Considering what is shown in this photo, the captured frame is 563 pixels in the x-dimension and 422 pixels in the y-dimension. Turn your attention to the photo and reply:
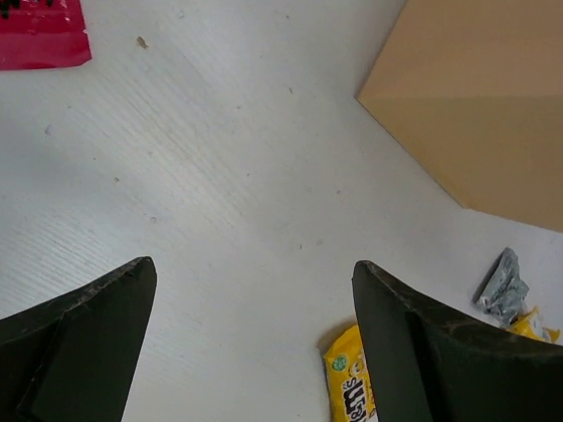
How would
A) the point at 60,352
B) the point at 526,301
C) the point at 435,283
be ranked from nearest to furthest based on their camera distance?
the point at 60,352 → the point at 435,283 → the point at 526,301

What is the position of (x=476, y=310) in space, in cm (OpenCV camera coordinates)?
(25.2, 13.0, 51.4)

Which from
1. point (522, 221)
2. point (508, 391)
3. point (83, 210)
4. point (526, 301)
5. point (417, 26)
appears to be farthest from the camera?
point (526, 301)

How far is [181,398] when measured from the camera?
0.964 feet

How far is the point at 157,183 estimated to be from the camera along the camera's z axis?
24.5 cm

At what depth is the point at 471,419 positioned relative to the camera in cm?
6.4

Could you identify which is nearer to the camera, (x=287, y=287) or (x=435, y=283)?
(x=287, y=287)

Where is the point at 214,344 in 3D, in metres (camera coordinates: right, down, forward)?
(-0.052, 0.103, 0.299)

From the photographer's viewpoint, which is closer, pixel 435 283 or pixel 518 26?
pixel 518 26

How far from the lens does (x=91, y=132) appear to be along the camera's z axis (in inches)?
8.58

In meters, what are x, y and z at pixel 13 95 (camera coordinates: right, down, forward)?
(-0.136, -0.058, 0.194)

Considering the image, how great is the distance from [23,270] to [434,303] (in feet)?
0.712

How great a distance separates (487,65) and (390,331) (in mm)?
205

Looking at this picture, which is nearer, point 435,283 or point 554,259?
point 435,283

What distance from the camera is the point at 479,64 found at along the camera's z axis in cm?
24.6

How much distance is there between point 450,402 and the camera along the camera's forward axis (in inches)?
2.71

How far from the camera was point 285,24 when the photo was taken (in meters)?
0.268

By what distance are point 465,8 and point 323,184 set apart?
155mm

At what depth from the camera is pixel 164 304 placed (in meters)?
0.268

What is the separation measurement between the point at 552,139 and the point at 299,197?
0.165 meters

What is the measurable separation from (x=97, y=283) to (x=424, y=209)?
0.351 meters

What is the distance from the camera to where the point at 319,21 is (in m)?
0.282

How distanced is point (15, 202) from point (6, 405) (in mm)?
174
